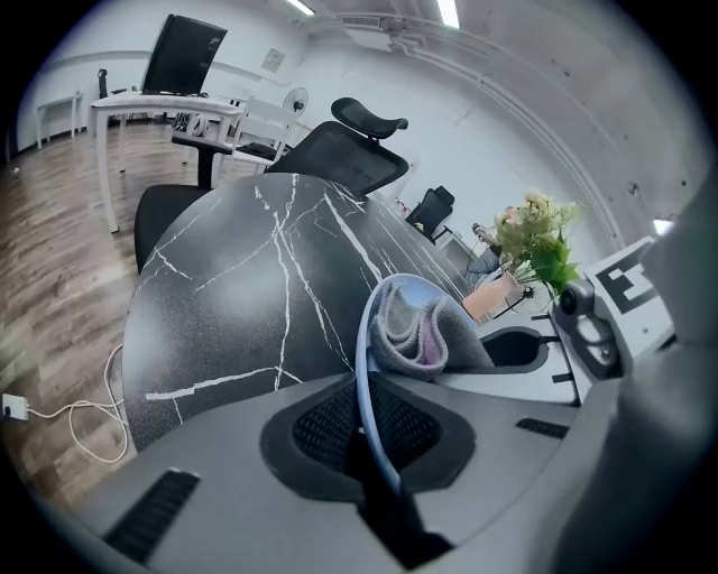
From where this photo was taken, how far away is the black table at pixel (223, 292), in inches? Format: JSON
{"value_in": 3.8}
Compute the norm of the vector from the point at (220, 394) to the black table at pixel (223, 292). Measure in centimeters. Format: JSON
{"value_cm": 6.5}
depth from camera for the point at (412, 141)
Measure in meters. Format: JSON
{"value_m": 2.137}
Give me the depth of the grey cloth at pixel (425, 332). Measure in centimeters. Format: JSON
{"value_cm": 10.6}
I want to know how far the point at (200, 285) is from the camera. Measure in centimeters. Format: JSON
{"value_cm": 8.9}
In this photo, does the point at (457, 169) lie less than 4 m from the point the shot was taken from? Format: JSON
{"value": true}
